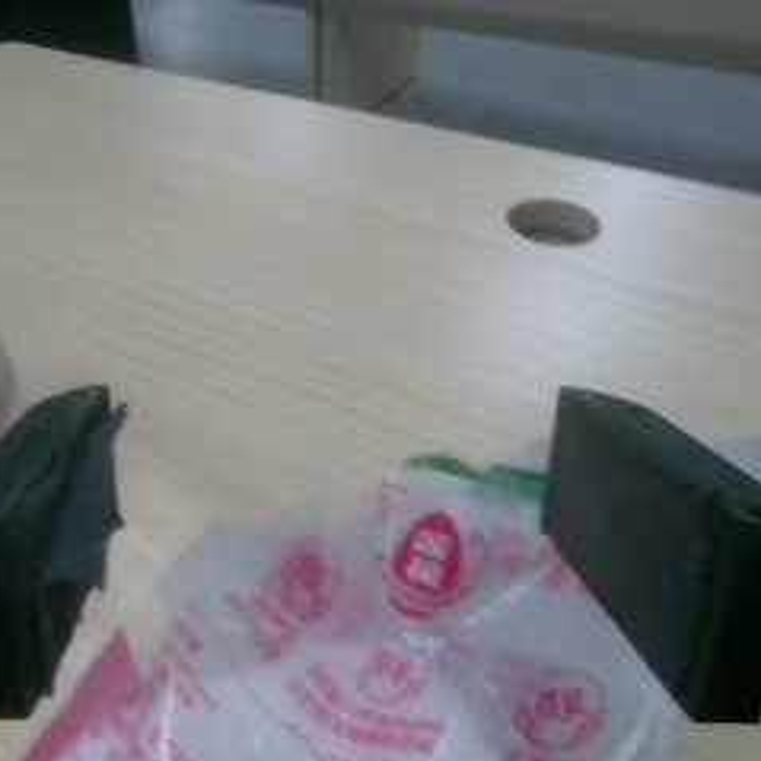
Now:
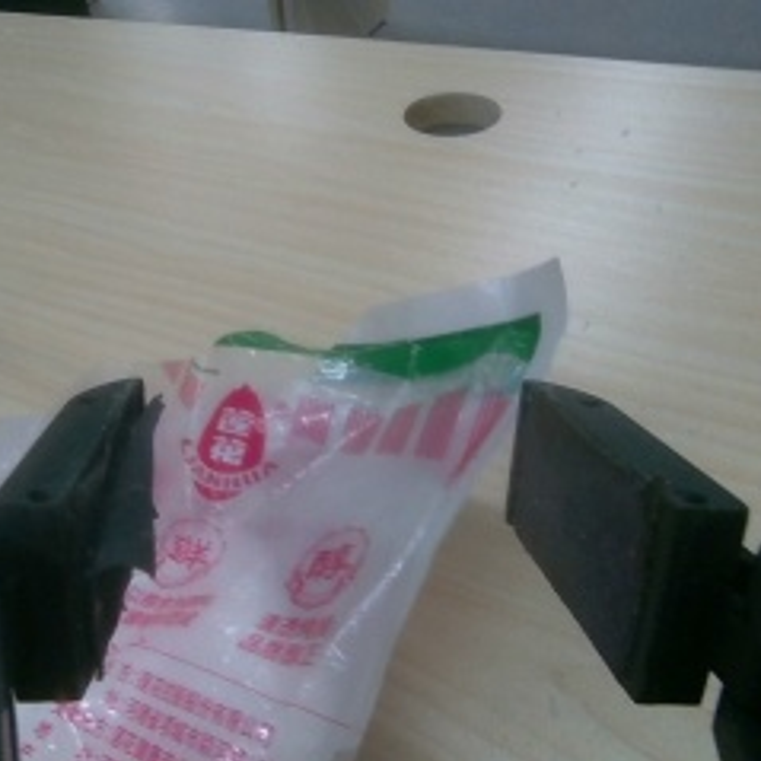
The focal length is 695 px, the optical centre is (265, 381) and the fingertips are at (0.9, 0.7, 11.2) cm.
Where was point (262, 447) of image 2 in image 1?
[458, 571]
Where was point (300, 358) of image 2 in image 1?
[494, 489]
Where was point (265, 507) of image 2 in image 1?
[468, 633]
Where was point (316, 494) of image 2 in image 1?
[522, 627]
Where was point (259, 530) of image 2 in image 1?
[467, 656]
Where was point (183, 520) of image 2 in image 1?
[383, 635]
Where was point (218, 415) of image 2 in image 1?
[412, 535]
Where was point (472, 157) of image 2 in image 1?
[579, 271]
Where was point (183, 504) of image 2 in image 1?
[381, 619]
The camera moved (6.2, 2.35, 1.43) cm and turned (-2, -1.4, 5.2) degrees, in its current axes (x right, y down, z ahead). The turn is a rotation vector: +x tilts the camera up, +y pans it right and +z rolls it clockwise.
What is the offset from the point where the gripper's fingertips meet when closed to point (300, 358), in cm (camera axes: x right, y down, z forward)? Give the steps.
Match in image 1: (494, 489)
Lens distortion: small
Without the rotation = (494, 489) rotated by (2, 1.4, -5.2) degrees = (520, 443)
Parallax in x = 520 − 300 = 220 px
Pixels from centre = 520 − 265 = 255 px
Depth = (focal length × move right − pixels from centre × move ahead) ÷ parallax = (695 × 6.2 − 255 × 1.43) ÷ 220 = (4309 − 364.65) ÷ 220 = 3944.35 ÷ 220 = 17.9 cm
Right of the camera = (x − centre x) × depth ÷ focal length = (300 − 265) × 17.9 ÷ 695 = 0.9 cm
Down from the camera = (y − centre y) × depth ÷ focal length = (358 − 381) × 17.9 ÷ 695 = -0.6 cm
Offset = (right, down, depth) − fingertips = (0.9, -0.6, 17.9) − (0.9, 0.7, 11.2) = (0.0, -1.3, 6.7) cm
Between the fingers? no
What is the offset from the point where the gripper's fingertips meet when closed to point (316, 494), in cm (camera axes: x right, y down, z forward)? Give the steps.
Match in image 1: (522, 627)
Lens distortion: small
Without the rotation = (522, 627) rotated by (2, 1.4, -5.2) degrees = (559, 577)
Parallax in x = 559 − 316 = 243 px
Pixels from centre = 559 − 265 = 294 px
Depth = (focal length × move right − pixels from centre × move ahead) ÷ parallax = (695 × 6.2 − 294 × 1.43) ÷ 243 = (4309 − 420.42) ÷ 243 = 3888.58 ÷ 243 = 16.0 cm
Right of the camera = (x − centre x) × depth ÷ focal length = (316 − 265) × 16.0 ÷ 695 = 1.2 cm
Down from the camera = (y − centre y) × depth ÷ focal length = (494 − 381) × 16.0 ÷ 695 = 2.6 cm
Offset = (right, down, depth) − fingertips = (1.2, 2.6, 16.0) − (0.9, 0.7, 11.2) = (0.3, 1.9, 4.8) cm
Between the fingers? no
